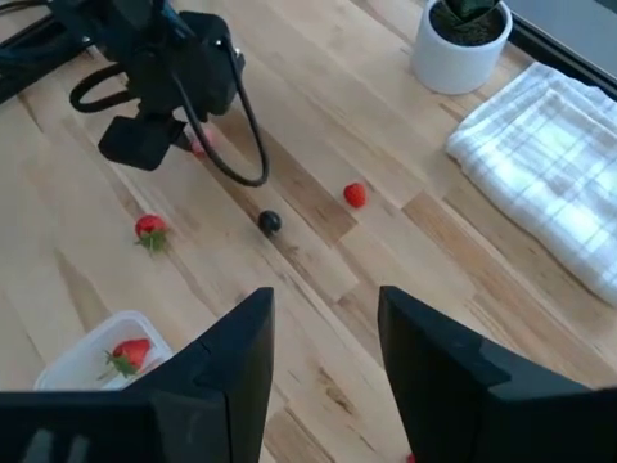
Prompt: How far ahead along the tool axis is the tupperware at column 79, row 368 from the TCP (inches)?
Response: 9.3 inches

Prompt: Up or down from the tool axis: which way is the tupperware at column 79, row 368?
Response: down

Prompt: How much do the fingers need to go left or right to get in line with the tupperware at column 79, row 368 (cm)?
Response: 21.9 centimeters to the left

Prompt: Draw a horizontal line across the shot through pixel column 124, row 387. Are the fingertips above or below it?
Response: above

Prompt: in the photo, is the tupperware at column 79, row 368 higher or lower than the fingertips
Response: lower

